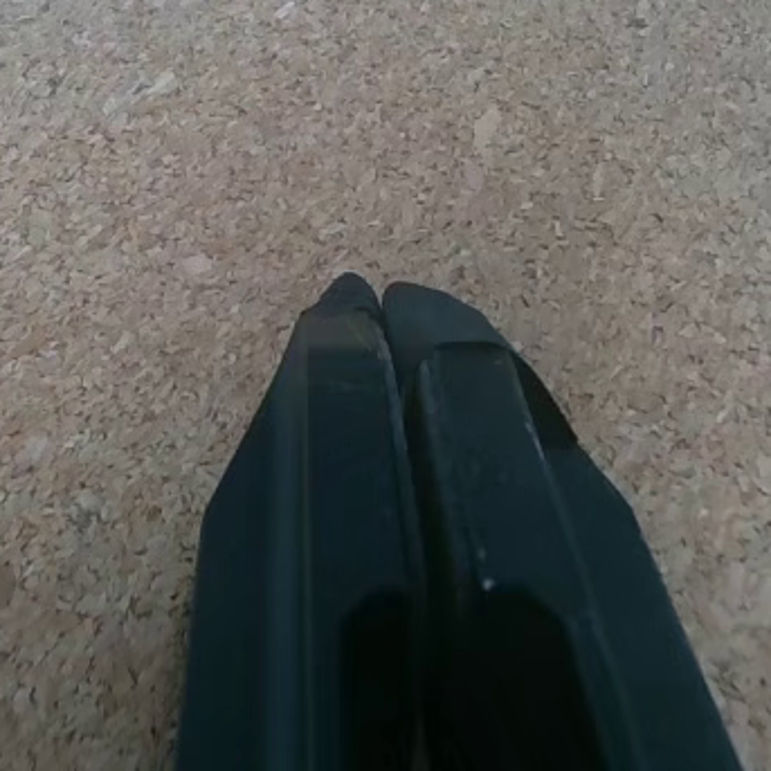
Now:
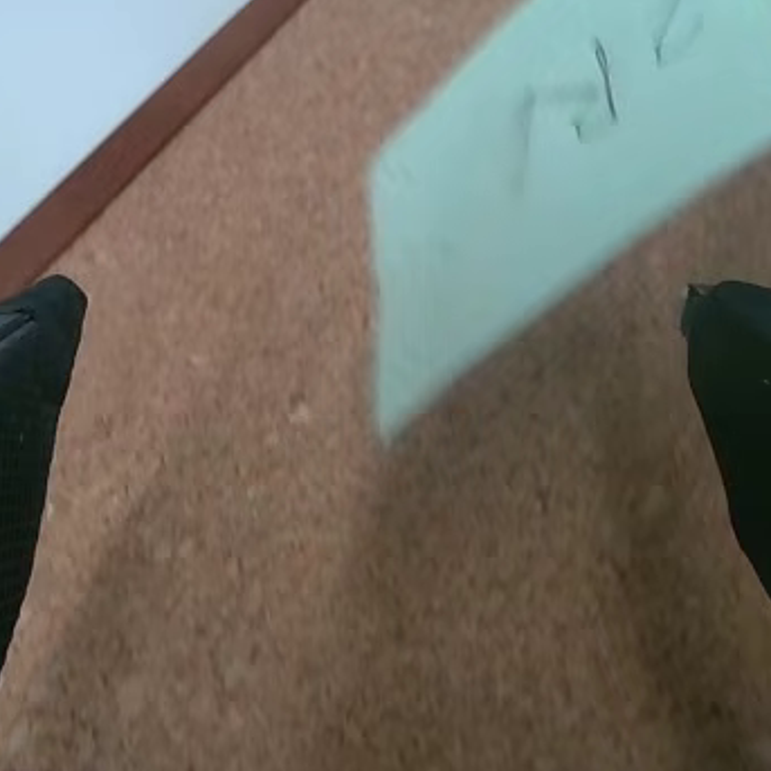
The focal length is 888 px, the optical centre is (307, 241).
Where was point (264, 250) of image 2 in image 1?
out of view
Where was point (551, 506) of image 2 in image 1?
[59, 91]
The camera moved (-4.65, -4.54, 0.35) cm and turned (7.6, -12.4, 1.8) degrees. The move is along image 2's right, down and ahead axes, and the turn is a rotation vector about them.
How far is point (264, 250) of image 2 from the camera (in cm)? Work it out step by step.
Same point in image 1: out of view, so can't triangulate
Depth by eye ≈ 19.5 cm
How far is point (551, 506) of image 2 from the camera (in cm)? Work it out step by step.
Same point in image 1: (59, 91)
Lens distortion: small
With the camera's turn undone = (59, 91) rotated by (-7.6, 12.4, -1.8) degrees = (257, 218)
Parallax in x = 257 − 551 = -294 px
Pixels from centre = 257 − 307 = -50 px
Depth = (focal length × move right − pixels from centre × move ahead) ÷ parallax = (888 × (-4.65) − (-50) × 0.35) ÷ (-294) = (-4129.2 − (-17.5)) ÷ (-294) = -4111.7 ÷ (-294) = 14.0 cm
